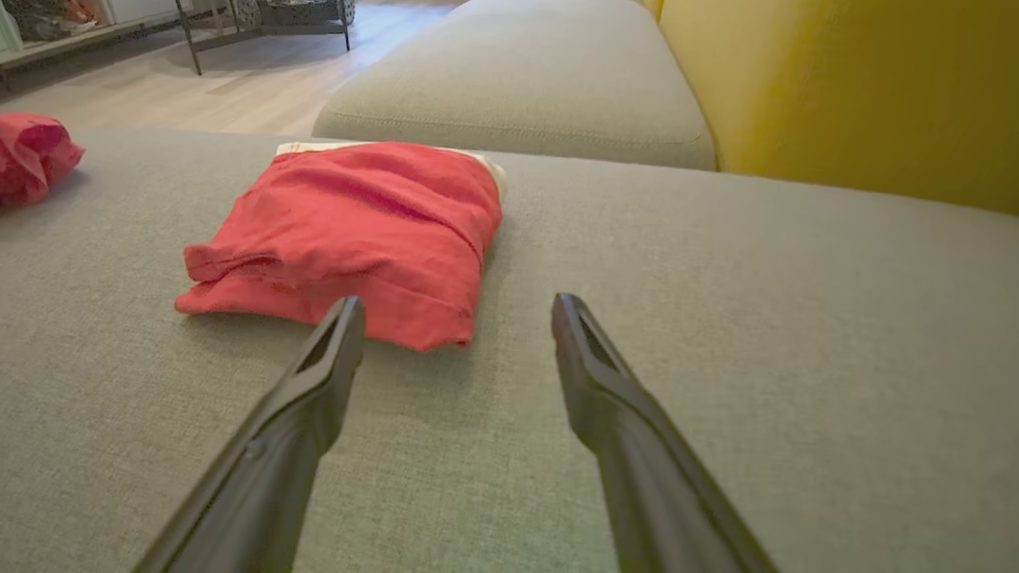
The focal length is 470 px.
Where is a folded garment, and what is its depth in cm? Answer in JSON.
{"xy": [358, 235], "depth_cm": 21.8}
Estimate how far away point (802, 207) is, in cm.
34.8
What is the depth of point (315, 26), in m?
2.438
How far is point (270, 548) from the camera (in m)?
0.061
